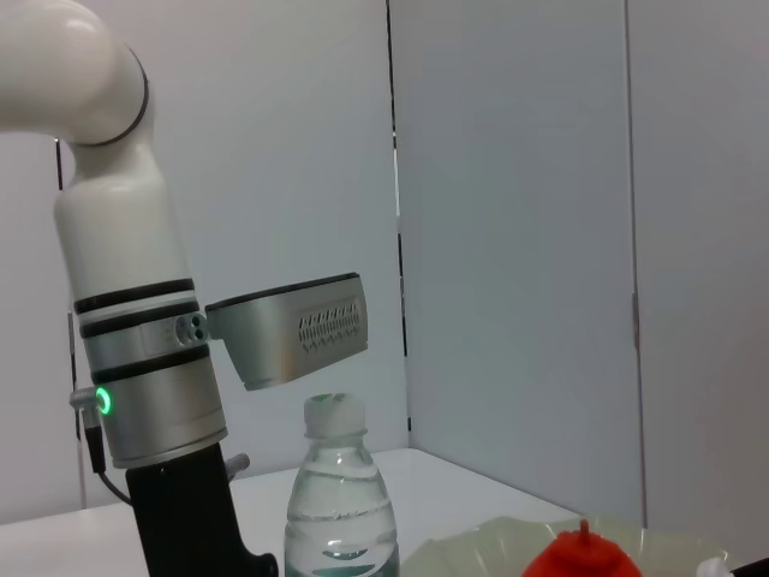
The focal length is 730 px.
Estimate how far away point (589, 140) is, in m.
0.655
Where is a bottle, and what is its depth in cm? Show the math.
Pixel: (340, 529)
Edges: (293, 485), (385, 485)
Span in the image = 385 - 293 = 92 px
Actual span ~ 4.9 cm
Depth = focal length * actual span / span in the image = 730 * 4.9 / 92 = 38.9 cm
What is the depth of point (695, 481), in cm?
58.1
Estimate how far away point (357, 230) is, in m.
0.945
